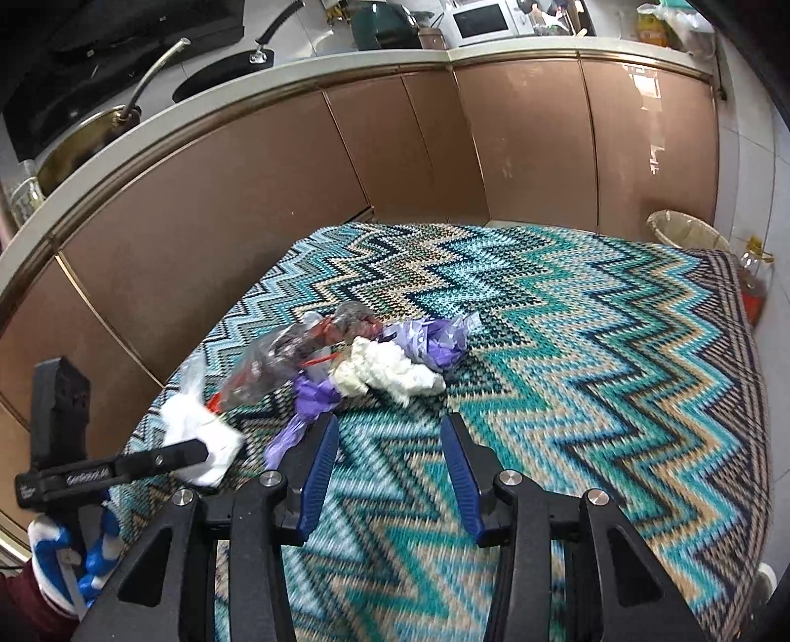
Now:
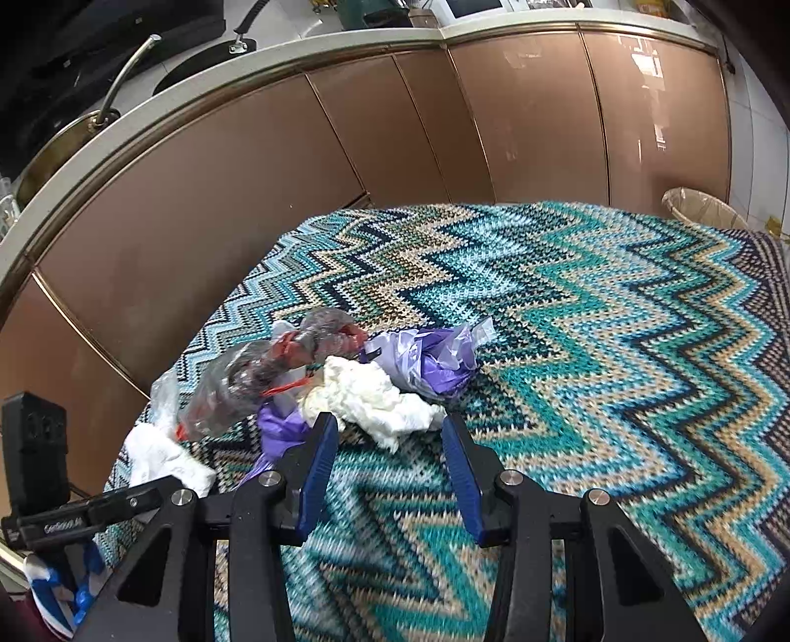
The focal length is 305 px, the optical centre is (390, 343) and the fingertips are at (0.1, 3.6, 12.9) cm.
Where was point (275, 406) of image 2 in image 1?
[308, 376]
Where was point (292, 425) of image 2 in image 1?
[324, 389]
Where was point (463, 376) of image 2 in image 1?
[457, 354]
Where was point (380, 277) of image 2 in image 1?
[389, 282]
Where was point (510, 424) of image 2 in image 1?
[491, 390]
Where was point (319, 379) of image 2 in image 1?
[347, 354]
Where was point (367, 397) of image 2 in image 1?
[388, 364]
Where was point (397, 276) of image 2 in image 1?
[404, 282]
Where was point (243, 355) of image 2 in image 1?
[286, 334]
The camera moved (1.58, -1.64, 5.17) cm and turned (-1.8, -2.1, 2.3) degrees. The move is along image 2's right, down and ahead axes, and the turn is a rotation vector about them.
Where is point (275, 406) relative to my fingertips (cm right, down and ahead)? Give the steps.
Match in image 1: (308, 376)
Lens distortion: too large to triangulate
Estimated depth ≈ 15.1 cm
Right of the camera ≈ -6.1 cm
Down from the camera ≈ 3.3 cm
From the fingertips = (right, down, depth) − fingertips = (-6.1, 3.3, 15.1) − (0.1, 3.6, 12.9) = (-6.2, -0.3, 2.2) cm
If I closed now, would that point be between the fingertips? no
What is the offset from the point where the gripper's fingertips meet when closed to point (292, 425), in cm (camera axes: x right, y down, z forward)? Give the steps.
Match in image 1: (324, 389)
Lens distortion: too large to triangulate
Estimated depth ≈ 14.6 cm
Right of the camera ≈ -5.0 cm
Down from the camera ≈ 4.2 cm
From the fingertips = (right, down, depth) − fingertips = (-5.0, 4.2, 14.6) − (0.1, 3.6, 12.9) = (-5.1, 0.6, 1.7) cm
If I closed now, would that point be between the fingertips? no
